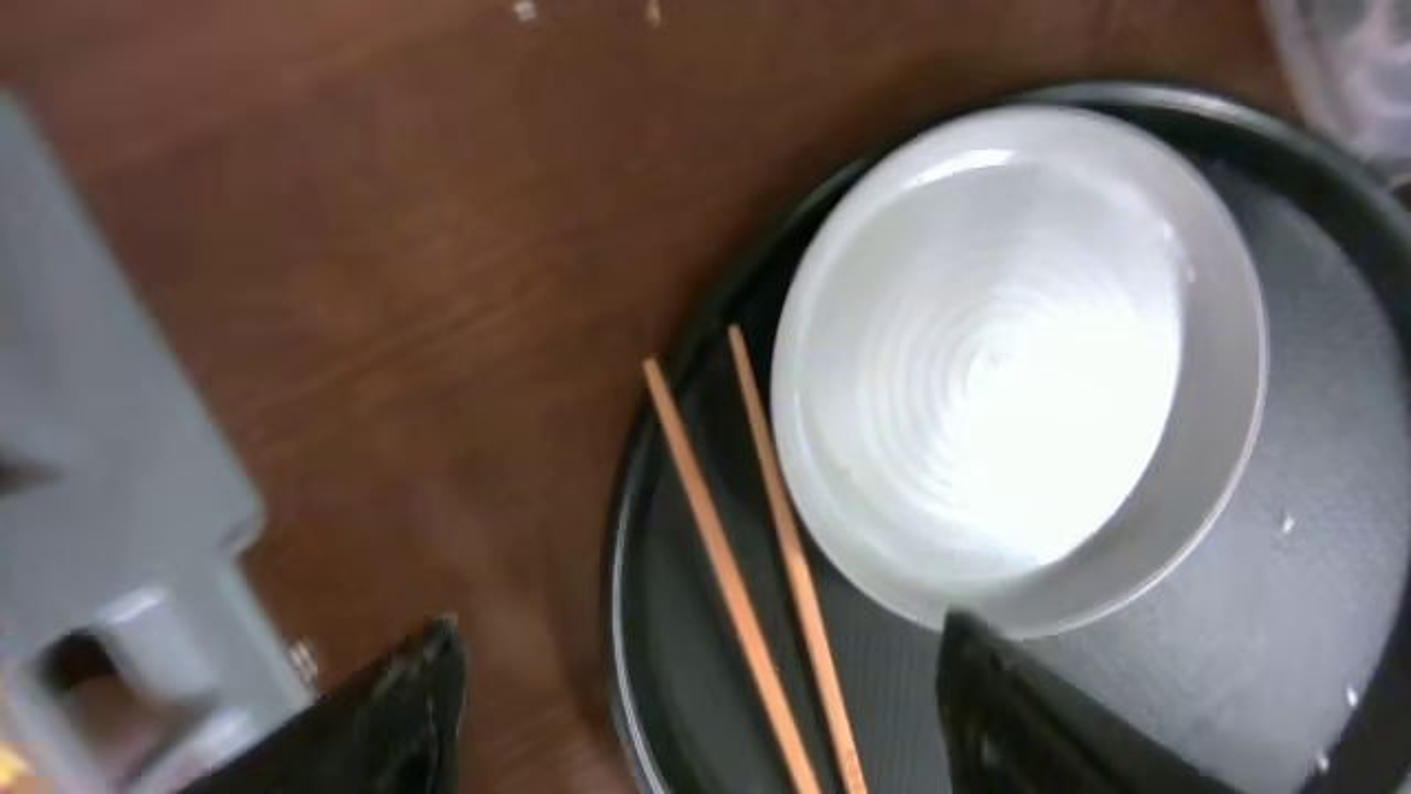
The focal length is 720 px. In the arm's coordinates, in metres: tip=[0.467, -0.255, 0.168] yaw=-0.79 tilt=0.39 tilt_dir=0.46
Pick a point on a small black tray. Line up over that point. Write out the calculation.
Small black tray: pixel (1251, 662)
Where the gripper would land: (646, 457)
Offset right in the image ≈ 0.262 m
Offset up in the image ≈ -0.096 m
Image right, in the arm's axes = (cos(yaw), sin(yaw)) = (cos(-0.79), sin(-0.79)) = (0.704, -0.710)
Image up, in the arm's axes = (-sin(yaw), cos(yaw)) = (0.710, 0.704)
Move = offset right · image right + offset up · image up = 0.262 · (0.704, -0.710) + (-0.096) · (0.710, 0.704) = (0.116, -0.254) m
Target = tip + move = (0.467, -0.255) + (0.116, -0.254) = (0.583, -0.509) m
Distance to move = √(0.116² + (-0.254)²) = 0.279 m
Lined up before the move (within 0.02 m)? 0.279 ≥ 0.02, so no
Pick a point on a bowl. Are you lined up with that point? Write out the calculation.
Bowl: pixel (1017, 384)
Where the gripper would land: (646, 457)
Offset right in the image ≈ 0.143 m
Offset up in the image ≈ 0.025 m
Image right, in the arm's axes = (cos(yaw), sin(yaw)) = (cos(-0.79), sin(-0.79)) = (0.704, -0.710)
Image up, in the arm's axes = (-sin(yaw), cos(yaw)) = (0.710, 0.704)
Move = offset right · image right + offset up · image up = 0.143 · (0.704, -0.710) + 0.025 · (0.710, 0.704) = (0.118, -0.084) m
Target = tip + move = (0.467, -0.255) + (0.118, -0.084) = (0.585, -0.339) m
Distance to move = √(0.118² + (-0.084)²) = 0.145 m
Lined up (within 0.02 m)? 0.145 ≥ 0.02, so no
